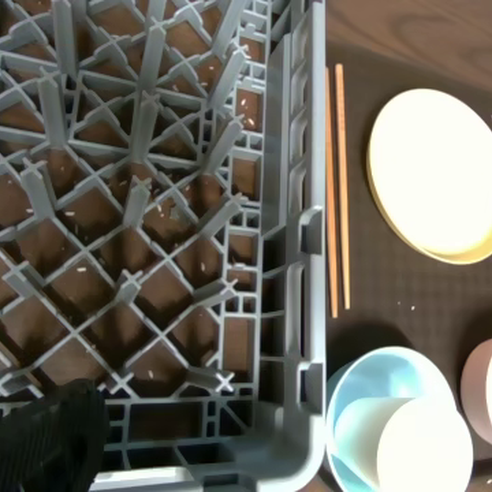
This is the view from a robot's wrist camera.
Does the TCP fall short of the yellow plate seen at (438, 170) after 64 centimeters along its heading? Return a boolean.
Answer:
false
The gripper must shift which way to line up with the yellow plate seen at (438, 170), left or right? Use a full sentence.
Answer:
From the hand's current position, the yellow plate seen at (438, 170) is to the right.
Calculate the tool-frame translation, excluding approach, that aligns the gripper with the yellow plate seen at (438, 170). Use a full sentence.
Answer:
The alignment correction needed for the yellow plate seen at (438, 170) in the gripper's frame is 13.4 centimeters right and 6.0 centimeters down.
